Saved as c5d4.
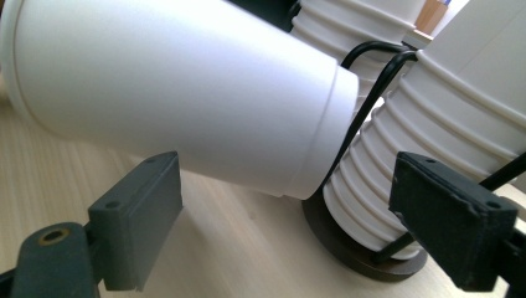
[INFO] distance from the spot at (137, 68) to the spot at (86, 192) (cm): 11.0
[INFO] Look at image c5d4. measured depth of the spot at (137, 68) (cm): 9.0
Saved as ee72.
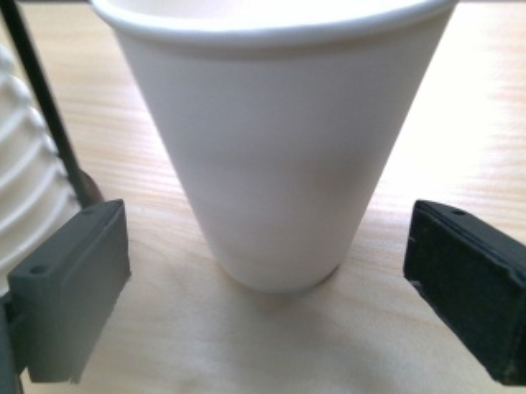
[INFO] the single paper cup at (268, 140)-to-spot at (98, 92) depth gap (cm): 19.0
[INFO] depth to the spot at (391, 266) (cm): 14.7
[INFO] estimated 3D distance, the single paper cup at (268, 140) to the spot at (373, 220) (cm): 10.3
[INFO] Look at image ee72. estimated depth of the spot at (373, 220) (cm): 16.7
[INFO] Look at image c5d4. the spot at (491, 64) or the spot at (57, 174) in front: spot at (491, 64)
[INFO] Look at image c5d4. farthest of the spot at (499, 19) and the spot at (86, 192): spot at (86, 192)
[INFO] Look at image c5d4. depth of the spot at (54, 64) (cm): 8.7
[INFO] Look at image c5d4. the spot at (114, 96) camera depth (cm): 9.2
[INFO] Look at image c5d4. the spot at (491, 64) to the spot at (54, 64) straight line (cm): 17.9
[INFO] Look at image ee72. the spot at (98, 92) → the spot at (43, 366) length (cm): 25.4
